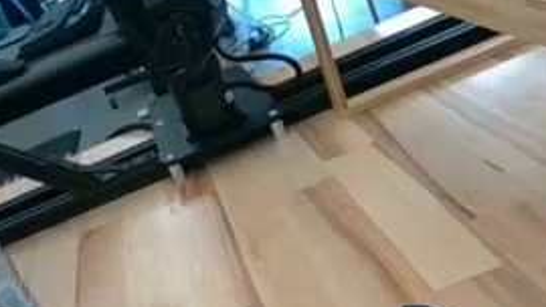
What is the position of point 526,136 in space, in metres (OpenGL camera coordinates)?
(0.176, 0.010, -0.511)

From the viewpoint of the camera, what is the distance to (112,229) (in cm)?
58.9

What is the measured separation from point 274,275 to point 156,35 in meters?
0.271

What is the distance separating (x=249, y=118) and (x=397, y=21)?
0.218 meters

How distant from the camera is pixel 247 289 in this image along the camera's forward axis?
44.3 cm

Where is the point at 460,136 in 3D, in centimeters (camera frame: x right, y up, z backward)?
(13.9, 1.1, -54.1)

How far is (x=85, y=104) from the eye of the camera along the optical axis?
105.0 cm

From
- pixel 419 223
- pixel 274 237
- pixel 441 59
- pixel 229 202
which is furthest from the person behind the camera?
pixel 441 59

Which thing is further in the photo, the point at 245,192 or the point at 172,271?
the point at 245,192

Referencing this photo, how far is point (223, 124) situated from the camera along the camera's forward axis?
65.5cm

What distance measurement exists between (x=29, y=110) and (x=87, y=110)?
3.73 inches

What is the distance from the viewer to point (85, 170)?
0.634 metres

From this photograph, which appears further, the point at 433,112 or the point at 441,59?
the point at 441,59

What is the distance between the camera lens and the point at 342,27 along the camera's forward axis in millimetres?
769

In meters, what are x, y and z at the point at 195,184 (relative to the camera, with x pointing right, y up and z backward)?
(-0.074, -0.029, -0.617)

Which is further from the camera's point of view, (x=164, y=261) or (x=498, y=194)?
(x=164, y=261)

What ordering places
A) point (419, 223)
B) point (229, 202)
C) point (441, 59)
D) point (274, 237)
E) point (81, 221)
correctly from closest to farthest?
1. point (419, 223)
2. point (274, 237)
3. point (229, 202)
4. point (81, 221)
5. point (441, 59)

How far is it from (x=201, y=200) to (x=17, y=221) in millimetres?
204

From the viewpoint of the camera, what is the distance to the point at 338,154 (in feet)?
1.895

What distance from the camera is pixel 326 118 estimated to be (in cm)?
65.4

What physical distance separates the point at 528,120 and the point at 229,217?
9.18 inches

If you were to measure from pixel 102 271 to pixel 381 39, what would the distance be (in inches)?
15.38

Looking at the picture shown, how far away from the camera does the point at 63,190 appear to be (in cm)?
66.8
